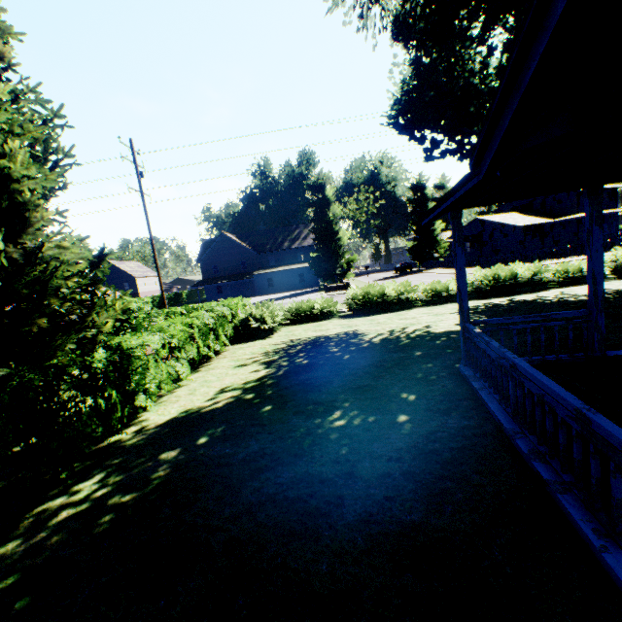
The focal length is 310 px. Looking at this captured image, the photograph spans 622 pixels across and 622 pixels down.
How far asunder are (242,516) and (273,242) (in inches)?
2105

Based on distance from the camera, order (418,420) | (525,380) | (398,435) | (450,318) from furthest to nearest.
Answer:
(450,318), (418,420), (398,435), (525,380)

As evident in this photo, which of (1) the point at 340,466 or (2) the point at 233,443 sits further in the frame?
(2) the point at 233,443

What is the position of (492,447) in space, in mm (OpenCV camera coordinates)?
(2552, 1923, 4379)

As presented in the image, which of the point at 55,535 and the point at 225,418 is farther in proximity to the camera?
the point at 225,418

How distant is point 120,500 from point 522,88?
6.36 meters

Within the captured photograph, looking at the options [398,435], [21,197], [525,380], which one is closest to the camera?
[525,380]

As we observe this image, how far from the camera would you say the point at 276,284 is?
4925 centimetres

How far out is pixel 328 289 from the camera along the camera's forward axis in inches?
1340

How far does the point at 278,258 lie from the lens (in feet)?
176

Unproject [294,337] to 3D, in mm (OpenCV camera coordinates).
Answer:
(-705, 1175, 13672)

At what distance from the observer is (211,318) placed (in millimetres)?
11984

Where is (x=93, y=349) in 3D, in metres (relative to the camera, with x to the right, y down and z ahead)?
(-4.97, 0.88, 7.11)

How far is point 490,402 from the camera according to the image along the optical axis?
5.23 metres

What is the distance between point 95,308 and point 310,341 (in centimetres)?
739

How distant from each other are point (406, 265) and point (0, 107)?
51.0m

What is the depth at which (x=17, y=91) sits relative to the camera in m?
6.42

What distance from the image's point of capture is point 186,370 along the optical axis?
9.79 meters

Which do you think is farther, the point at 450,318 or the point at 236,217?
the point at 236,217

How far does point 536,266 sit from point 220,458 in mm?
18538

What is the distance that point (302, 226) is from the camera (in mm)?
57000

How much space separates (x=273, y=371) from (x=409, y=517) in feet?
20.7

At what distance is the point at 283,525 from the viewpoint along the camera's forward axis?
3.57 metres
